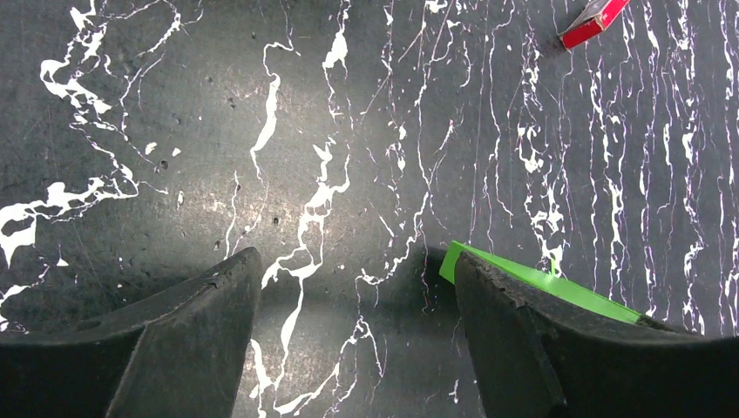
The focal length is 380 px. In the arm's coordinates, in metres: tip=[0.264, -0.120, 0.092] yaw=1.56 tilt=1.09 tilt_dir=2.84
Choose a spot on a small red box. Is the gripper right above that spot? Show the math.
Small red box: at (593, 21)
Going straight down, the gripper lands at: (292, 259)
Gap right in the image: about 0.255 m
Gap up in the image: about 0.214 m
Image right, in the arm's axes = (cos(yaw), sin(yaw)) = (cos(1.56), sin(1.56)) = (0.011, 1.000)
Image up, in the arm's axes = (-sin(yaw), cos(yaw)) = (-1.000, 0.011)
Move = gap right * image right + gap up * image up = 0.255 * (0.011, 1.000) + 0.214 * (-1.000, 0.011) = (-0.211, 0.257) m
Goal = tip + move = (0.264, -0.120) + (-0.211, 0.257) = (0.053, 0.137) m
Length of the move = sqrt((-0.211)^2 + 0.257^2) = 0.333 m
Lined up (within 0.02 m)? 0.333 >= 0.02, so no
